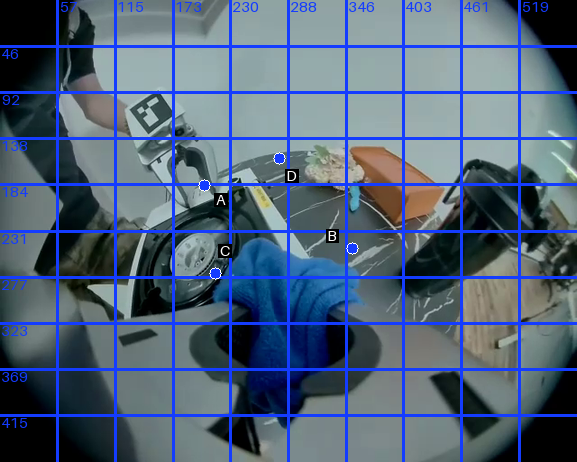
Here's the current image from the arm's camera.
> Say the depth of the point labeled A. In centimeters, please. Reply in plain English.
From the lens, the point labeled A is about 25.0cm away.
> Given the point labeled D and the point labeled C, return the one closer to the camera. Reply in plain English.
Of the point labeled D and the point labeled C, the one in front from the camera's view is the point labeled C.
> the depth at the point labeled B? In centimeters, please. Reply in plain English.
From the lens, the point labeled B is about 22.7cm away.
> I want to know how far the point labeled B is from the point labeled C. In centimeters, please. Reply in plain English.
Going straight from the point labeled B to the point labeled C covers 21.5cm.
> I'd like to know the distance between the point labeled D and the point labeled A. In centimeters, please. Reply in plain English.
The estimated distance from the point labeled A to the point labeled D is 37.4cm.
